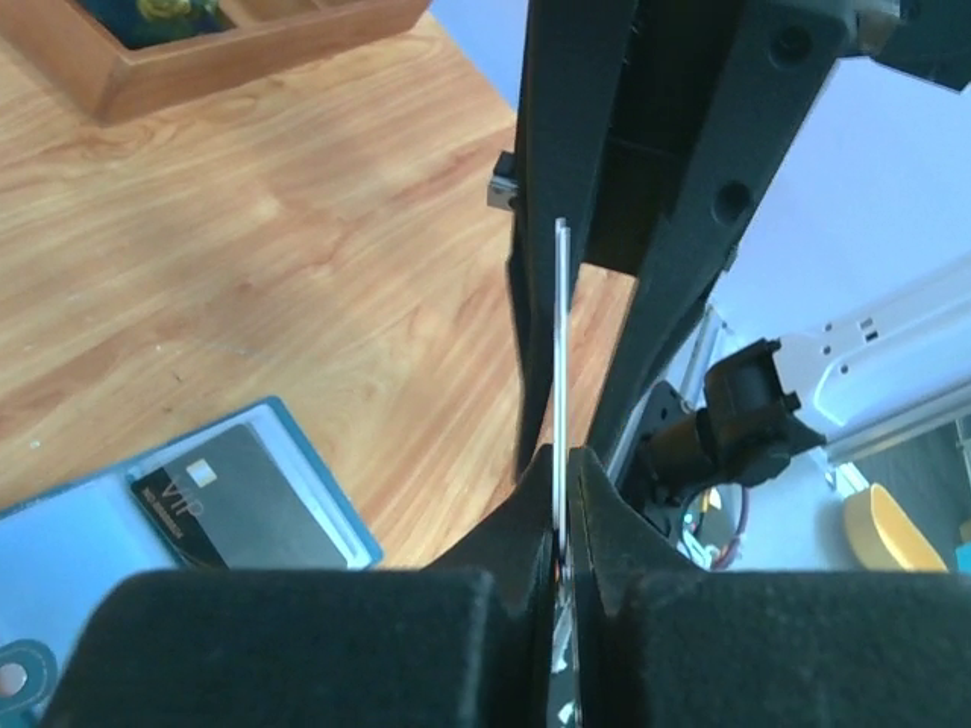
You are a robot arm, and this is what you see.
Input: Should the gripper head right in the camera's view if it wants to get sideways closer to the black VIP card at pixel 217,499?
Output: no
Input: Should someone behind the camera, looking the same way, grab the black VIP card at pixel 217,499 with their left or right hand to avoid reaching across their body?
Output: left
